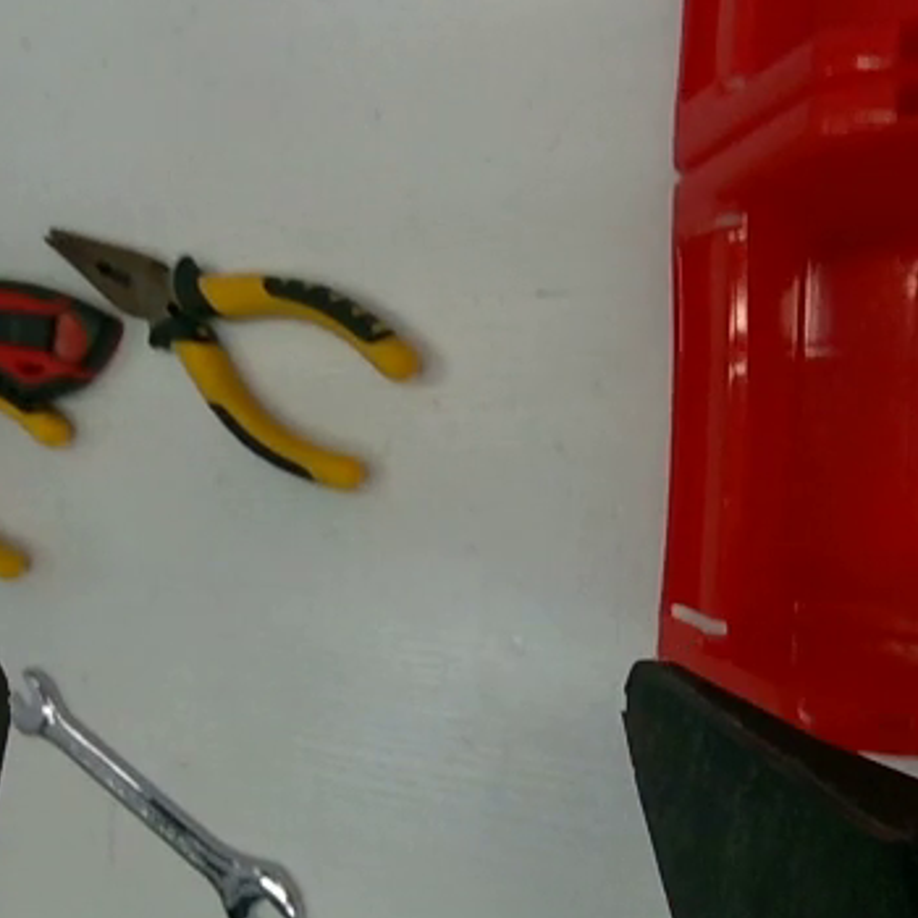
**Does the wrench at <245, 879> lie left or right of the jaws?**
Left.

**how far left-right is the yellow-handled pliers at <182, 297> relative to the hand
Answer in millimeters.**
44 millimeters left.

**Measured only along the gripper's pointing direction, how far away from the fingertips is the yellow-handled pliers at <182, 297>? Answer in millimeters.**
205 millimeters.

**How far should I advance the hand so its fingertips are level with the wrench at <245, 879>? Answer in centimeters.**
6.4 centimeters.

